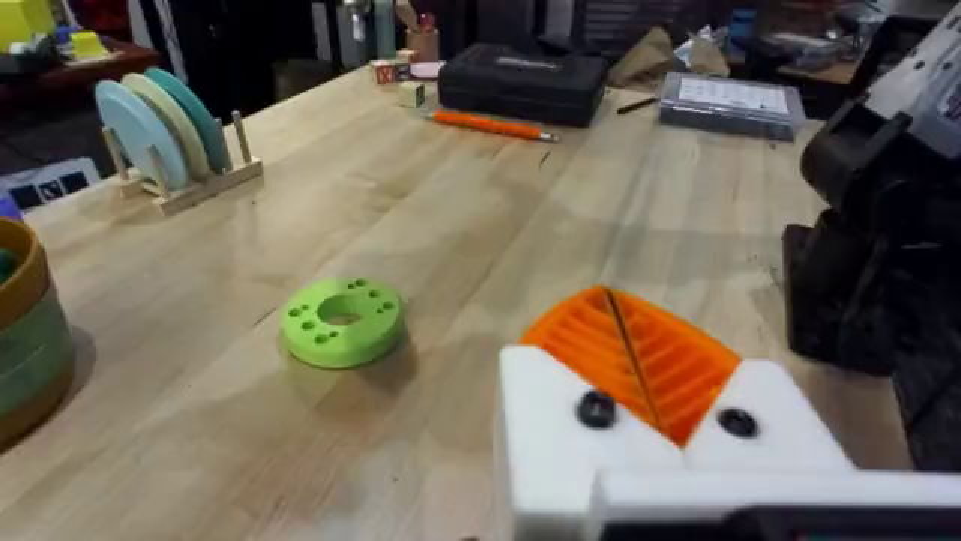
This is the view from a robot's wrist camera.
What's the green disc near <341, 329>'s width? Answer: about 8.6 centimetres
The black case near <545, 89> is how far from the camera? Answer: about 75.8 centimetres
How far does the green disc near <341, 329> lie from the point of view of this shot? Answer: about 38.9 centimetres
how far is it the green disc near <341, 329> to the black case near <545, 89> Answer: about 51.1 centimetres
